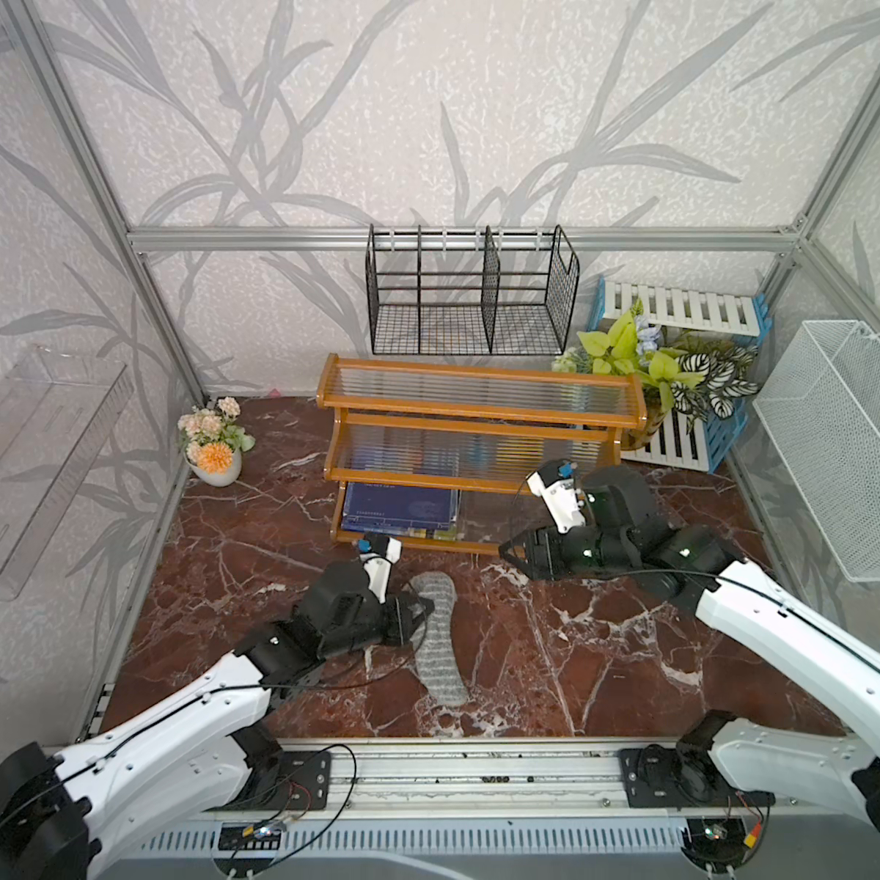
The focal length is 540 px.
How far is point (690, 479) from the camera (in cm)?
109.2
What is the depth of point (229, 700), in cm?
52.6
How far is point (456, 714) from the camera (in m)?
0.808
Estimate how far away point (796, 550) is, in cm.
101.0
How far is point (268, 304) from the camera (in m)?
1.090
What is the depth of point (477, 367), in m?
1.219
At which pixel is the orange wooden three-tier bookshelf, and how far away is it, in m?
(419, 455), 1.076 m
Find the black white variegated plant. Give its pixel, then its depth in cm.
(722, 364), 91.3 cm
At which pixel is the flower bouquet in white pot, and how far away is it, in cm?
(213, 440), 99.9 cm
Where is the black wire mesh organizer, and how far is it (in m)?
(456, 291), 1.072 m
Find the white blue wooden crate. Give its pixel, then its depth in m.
(699, 441), 1.129 m
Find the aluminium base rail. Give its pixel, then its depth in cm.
(528, 782), 76.2 cm
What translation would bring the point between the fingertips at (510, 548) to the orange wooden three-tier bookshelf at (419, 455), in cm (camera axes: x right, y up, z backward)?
-13.6, 12.3, -31.7
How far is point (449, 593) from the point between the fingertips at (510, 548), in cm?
13.3
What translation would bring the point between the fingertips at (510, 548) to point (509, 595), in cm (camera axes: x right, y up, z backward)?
2.2, -11.6, -17.2
